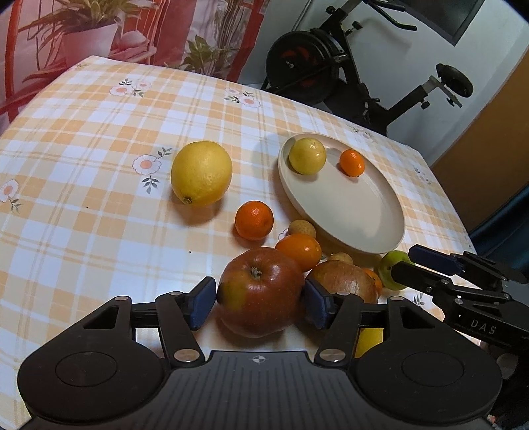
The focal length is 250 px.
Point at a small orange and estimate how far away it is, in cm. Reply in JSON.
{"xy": [254, 217], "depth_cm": 21.1}
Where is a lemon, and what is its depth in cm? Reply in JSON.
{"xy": [202, 167], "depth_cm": 19.7}
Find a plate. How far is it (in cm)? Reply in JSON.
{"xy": [360, 211], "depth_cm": 31.3}
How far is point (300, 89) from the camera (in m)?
1.27
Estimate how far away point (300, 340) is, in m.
0.19
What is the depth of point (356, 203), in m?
0.32
